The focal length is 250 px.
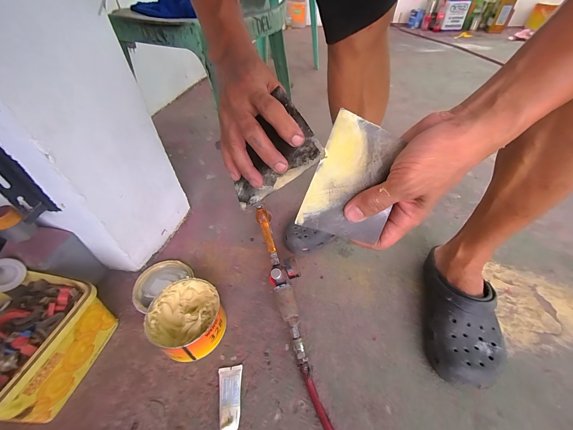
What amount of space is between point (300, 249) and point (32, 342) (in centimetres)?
46.8

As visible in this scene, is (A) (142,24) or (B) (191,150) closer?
(A) (142,24)

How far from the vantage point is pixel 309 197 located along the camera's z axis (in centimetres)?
26.9

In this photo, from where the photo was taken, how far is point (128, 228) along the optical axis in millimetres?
509

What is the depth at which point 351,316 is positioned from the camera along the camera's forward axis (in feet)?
1.63

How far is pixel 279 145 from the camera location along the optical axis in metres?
0.28

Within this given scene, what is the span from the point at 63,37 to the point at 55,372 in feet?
1.60

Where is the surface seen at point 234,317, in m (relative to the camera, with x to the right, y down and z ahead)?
(-0.103, 0.204, 0.504)

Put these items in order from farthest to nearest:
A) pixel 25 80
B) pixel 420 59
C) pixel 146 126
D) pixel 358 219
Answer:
1. pixel 420 59
2. pixel 146 126
3. pixel 25 80
4. pixel 358 219

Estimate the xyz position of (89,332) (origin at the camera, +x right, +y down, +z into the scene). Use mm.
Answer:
(-337, 200, 434)

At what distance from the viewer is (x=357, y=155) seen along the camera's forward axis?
9.86 inches

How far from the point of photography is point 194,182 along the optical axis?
0.80 metres

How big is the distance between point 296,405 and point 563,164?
482mm

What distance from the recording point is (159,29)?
51.5 cm

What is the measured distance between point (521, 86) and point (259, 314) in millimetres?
491

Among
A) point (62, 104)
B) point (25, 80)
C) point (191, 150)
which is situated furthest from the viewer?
point (191, 150)

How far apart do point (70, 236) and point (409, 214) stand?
0.58m

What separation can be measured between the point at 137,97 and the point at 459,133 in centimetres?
52.5

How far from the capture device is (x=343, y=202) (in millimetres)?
263

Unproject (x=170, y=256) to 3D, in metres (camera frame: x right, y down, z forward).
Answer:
(-0.276, 0.099, 0.603)

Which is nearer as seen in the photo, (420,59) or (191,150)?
(191,150)

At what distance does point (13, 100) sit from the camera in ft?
0.99

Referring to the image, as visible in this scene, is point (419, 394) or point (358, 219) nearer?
point (358, 219)
